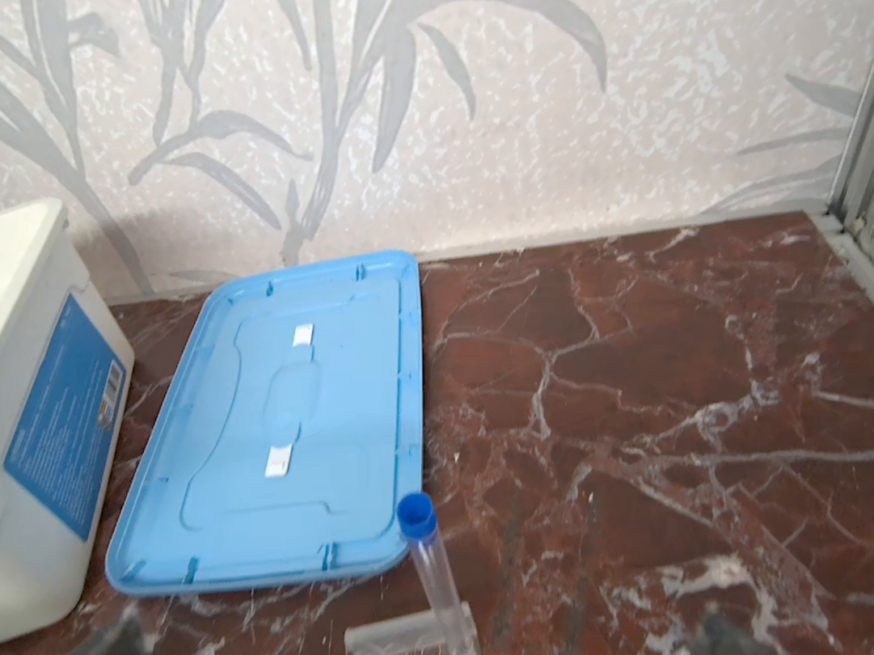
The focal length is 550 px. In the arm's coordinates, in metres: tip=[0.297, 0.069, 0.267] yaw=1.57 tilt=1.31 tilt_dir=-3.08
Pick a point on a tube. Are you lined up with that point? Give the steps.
Tube: at (418, 518)
Going straight down, the gripper lands: below the picture
Offset right in the picture ~ -0.019 m
Offset up in the picture ~ 0.080 m
Picture right, in the arm's axes = (cos(yaw), sin(yaw)) = (cos(1.57), sin(1.57)) = (0.001, 1.000)
Picture up, in the arm's axes = (-sin(yaw), cos(yaw)) = (-1.000, 0.001)
Move = offset right * picture right + offset up * picture up = -0.019 * (0.001, 1.000) + 0.080 * (-1.000, 0.001) = (-0.080, -0.019) m
Goal = tip + move = (0.297, 0.069) + (-0.080, -0.019) = (0.217, 0.050) m
Distance to move = sqrt((-0.080)**2 + (-0.019)**2) = 0.082 m
Lined up (within 0.02 m)? 0.082 >= 0.02, so no
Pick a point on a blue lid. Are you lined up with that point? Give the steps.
Blue lid: at (278, 468)
Going straight down, the gripper lands: below the picture
Offset right in the picture ~ -0.168 m
Offset up in the picture ~ 0.224 m
Picture right, in the arm's axes = (cos(yaw), sin(yaw)) = (cos(1.57), sin(1.57)) = (0.001, 1.000)
Picture up, in the arm's axes = (-sin(yaw), cos(yaw)) = (-1.000, 0.001)
Move = offset right * picture right + offset up * picture up = -0.168 * (0.001, 1.000) + 0.224 * (-1.000, 0.001) = (-0.224, -0.168) m
Goal = tip + move = (0.297, 0.069) + (-0.224, -0.168) = (0.073, -0.099) m
Distance to move = sqrt((-0.224)**2 + (-0.168)**2) = 0.280 m
Lined up (within 0.02 m)? 0.280 >= 0.02, so no
